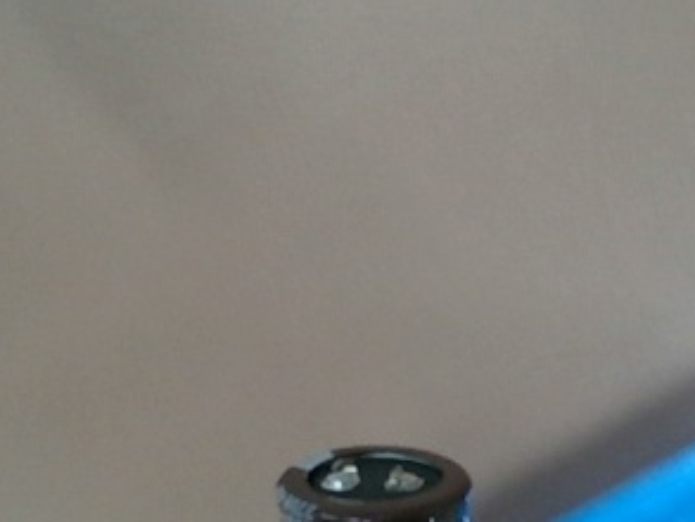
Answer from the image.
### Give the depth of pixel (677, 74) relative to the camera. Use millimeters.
359mm

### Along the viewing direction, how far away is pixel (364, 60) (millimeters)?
376mm

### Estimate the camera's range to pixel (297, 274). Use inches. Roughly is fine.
16in

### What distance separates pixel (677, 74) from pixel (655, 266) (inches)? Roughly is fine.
3in

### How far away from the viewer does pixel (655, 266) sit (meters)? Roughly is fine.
0.38m

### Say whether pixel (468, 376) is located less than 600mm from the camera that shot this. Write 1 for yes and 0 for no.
1

